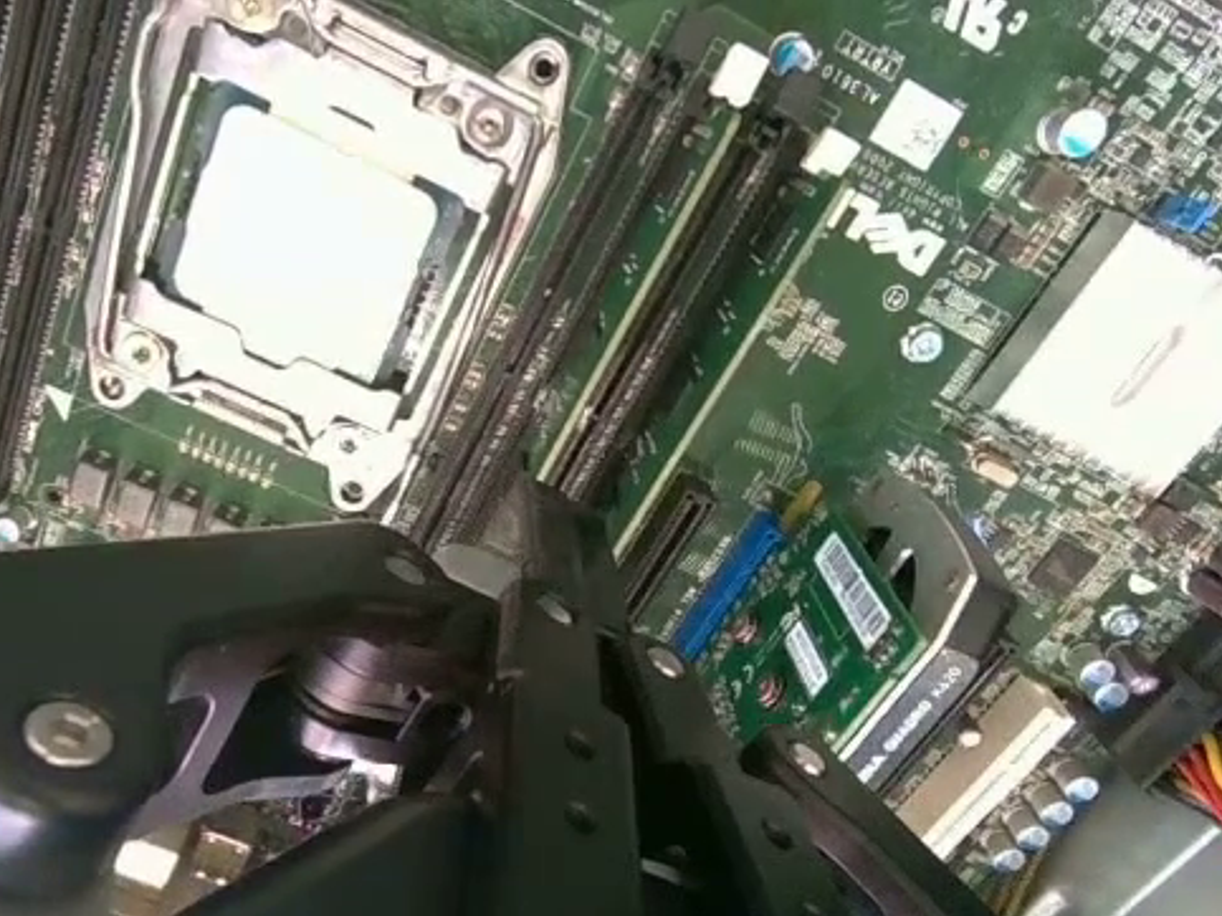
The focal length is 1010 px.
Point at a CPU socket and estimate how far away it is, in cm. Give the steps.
Pixel: (309, 236)
Edge pixels: (106, 200), (502, 287)
Size in pixels = sqrt((502 - 106)^2 + (287 - 200)^2) = 405 px
True size ≈ 7.9 cm
Depth = focal length * true size / size in pixels = 1010 * 7.9 / 405 = 19.7 cm
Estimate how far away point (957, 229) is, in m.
0.193
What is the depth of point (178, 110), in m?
0.183
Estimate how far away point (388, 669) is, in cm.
11.5
